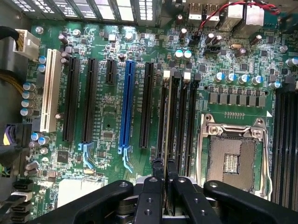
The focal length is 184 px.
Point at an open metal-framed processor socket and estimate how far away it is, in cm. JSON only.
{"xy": [233, 159], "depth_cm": 19.6}
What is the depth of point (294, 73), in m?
0.20
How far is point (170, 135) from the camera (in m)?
0.20
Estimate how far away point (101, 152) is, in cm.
19.9
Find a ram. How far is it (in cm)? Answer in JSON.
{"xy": [166, 116], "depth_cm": 19.5}
